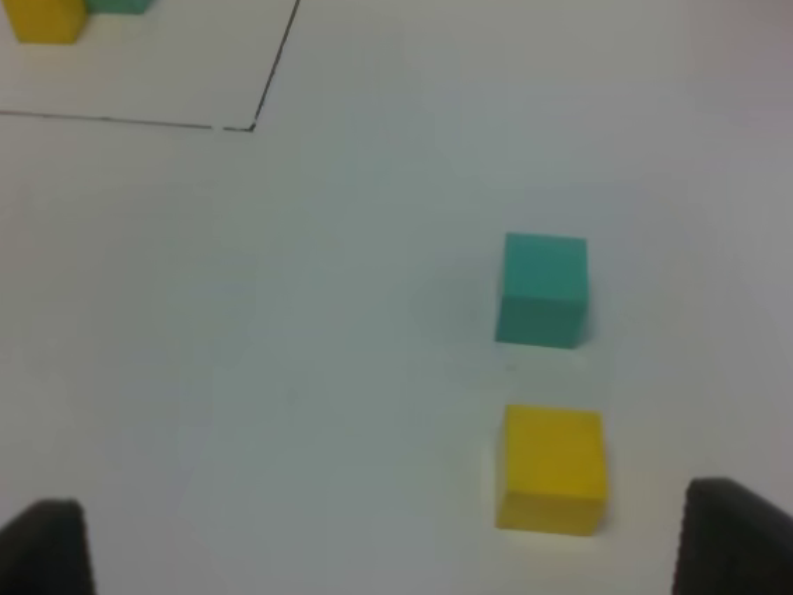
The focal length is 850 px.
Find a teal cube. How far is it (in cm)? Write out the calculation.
Pixel: (546, 266)
Endpoints: (539, 344), (550, 237)
Apparent span = √((550 − 539)² + (344 − 237)²) = 108 px
Physical span ≈ 5.3 cm
Distance = focal length × physical span ÷ apparent span = 850 × 5.3 ÷ 108 = 41.7 cm
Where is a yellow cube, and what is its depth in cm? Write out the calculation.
Pixel: (551, 454)
Endpoints: (548, 531), (558, 409)
Apparent span = √((558 − 548)² + (531 − 409)²) = 122 px
Physical span ≈ 5.1 cm
Distance = focal length × physical span ÷ apparent span = 850 × 5.1 ÷ 122 = 35.5 cm
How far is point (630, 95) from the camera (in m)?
0.546
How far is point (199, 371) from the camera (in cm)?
42.3
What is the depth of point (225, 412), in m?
0.407
